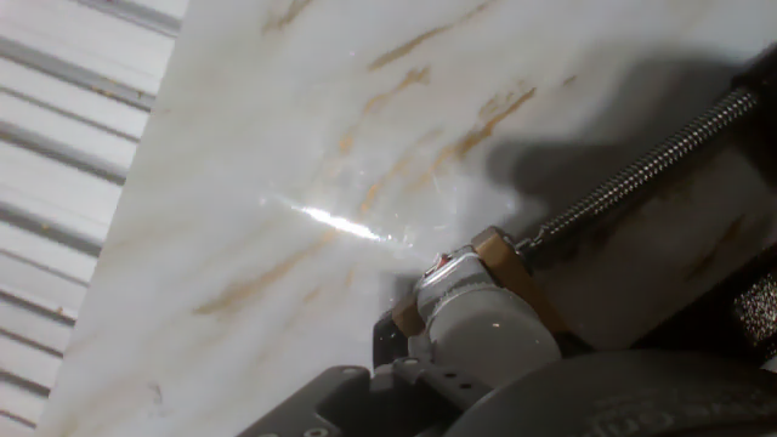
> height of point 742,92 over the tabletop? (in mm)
Approx. 15 mm
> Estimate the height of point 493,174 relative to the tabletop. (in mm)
Approx. 0 mm
